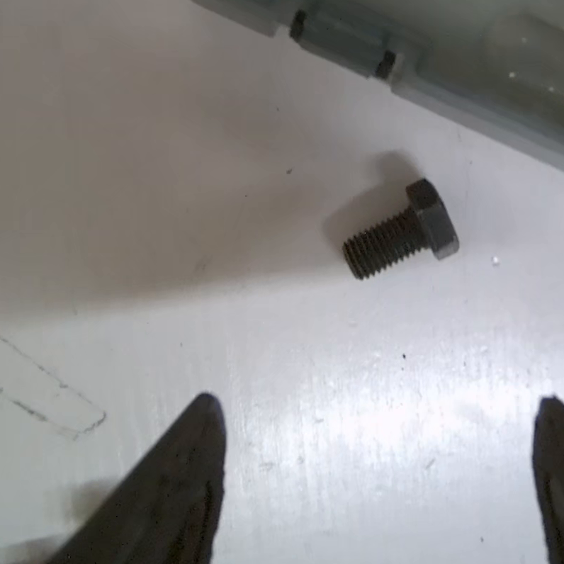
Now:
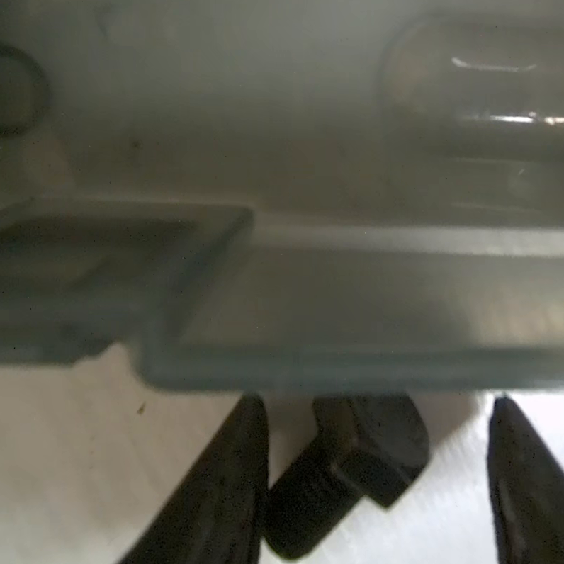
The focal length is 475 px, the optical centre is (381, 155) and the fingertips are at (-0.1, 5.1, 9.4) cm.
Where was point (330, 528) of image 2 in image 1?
[394, 260]
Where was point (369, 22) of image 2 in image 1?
[487, 0]
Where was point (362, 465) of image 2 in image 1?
[436, 218]
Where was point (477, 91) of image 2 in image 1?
[532, 60]
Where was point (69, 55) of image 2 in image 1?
out of view
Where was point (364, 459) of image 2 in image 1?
[436, 215]
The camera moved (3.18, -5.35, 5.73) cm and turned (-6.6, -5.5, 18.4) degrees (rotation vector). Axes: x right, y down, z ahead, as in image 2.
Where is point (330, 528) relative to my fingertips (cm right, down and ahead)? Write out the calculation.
Same point in image 1: (394, 260)
Lens distortion: small
Without the rotation = (394, 260) rotated by (6.6, 5.5, -18.4) degrees = (462, 189)
Parallax in y = 189 - 528 = -339 px
Pixels from centre = 189 - 155 = 34 px
Depth = (focal length * move down - pixels from centre * move ahead) / parallax = (475 * (-5.35) - 34 * 5.73) / (-339) = (-2541.25 - 194.82) / (-339) = -2736.07 / (-339) = 8.1 cm
Right of the camera ≈ -0.9 cm
Down from the camera ≈ 5.9 cm
Offset = (right, down, depth) - fingertips = (-0.9, 5.9, 8.1) - (-0.1, 5.1, 9.4) = (-0.8, 0.8, -1.3) cm
Would closing now pinch that exact spot? yes
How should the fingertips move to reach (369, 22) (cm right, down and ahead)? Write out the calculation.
Same point in image 1: (487, 0)
Lens distortion: small
Without the rotation = (487, 0) rotated by (6.6, 5.5, -18.4) degrees = (474, -102)
Parallax in y = -102 - 22 = -124 px
Pixels from centre = -102 - 155 = -257 px
Depth = (focal length * move down - pixels from centre * move ahead) / parallax = (475 * (-5.35) - (-257) * 5.73) / (-124) = (-2541.25 - (-1472.61)) / (-124) = -1068.64 / (-124) = 8.6 cm
Right of the camera = (x - centre x) * depth / focal length = (369 - 381) * 8.6 / 475 = -0.2 cm
Down from the camera = (y - centre y) * depth / focal length = (22 - 155) * 8.6 / 475 = -2.4 cm
Offset = (right, down, depth) - fingertips = (-0.2, -2.4, 8.6) - (-0.1, 5.1, 9.4) = (-0.1, -7.5, -0.8) cm
Would closing now pinch that exact spot? no
